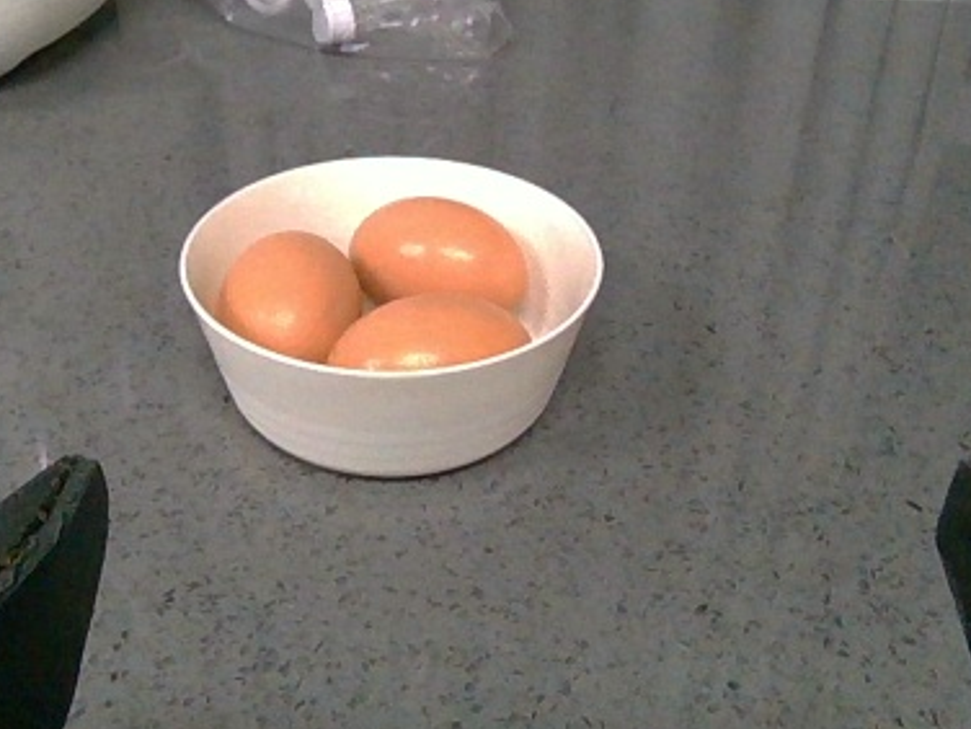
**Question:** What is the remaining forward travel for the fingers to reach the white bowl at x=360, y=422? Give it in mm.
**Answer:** 127

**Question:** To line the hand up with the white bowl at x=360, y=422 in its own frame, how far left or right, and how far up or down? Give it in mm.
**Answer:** 24 left and 95 down

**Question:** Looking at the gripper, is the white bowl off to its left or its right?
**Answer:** left

